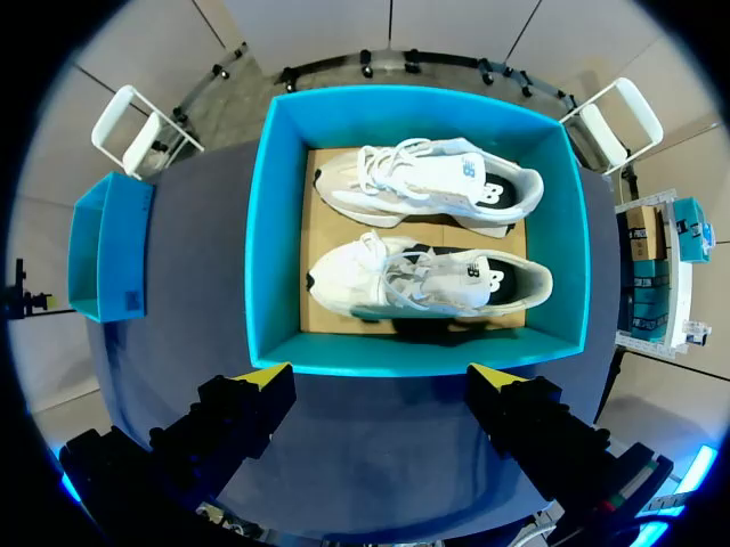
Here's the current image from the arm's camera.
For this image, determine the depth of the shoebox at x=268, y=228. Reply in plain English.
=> Looking through the camera, the shoebox at x=268, y=228 is about 22.9 cm away.
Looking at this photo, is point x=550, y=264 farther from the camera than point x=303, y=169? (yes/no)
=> no
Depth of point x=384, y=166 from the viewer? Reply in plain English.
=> Looking through the camera, point x=384, y=166 is about 24.0 cm away.
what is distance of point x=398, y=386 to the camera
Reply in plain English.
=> Point x=398, y=386 sits 34.4 cm from the camera.
